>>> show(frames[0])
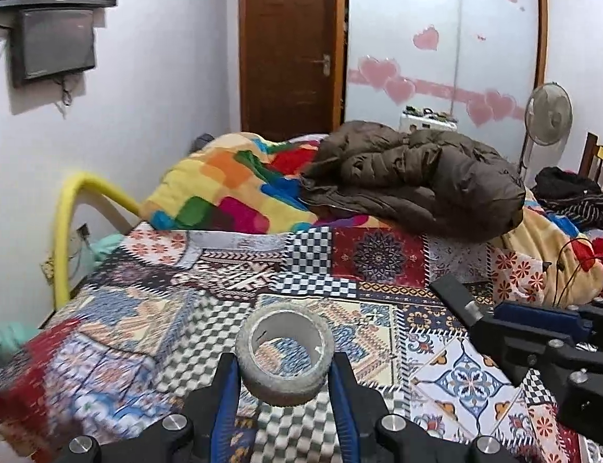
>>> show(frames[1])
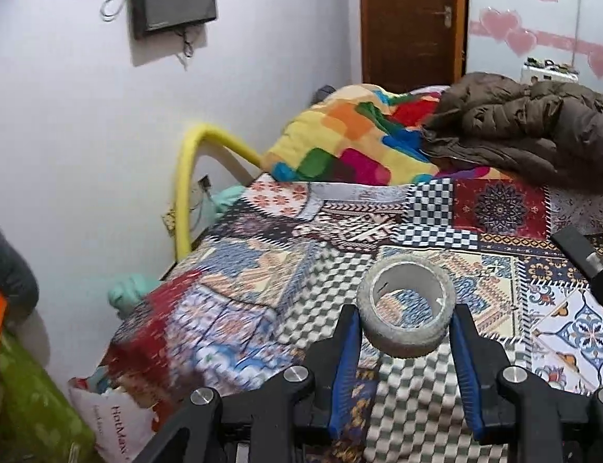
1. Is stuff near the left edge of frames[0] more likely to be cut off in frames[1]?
No
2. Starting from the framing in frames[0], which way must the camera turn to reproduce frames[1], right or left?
Left
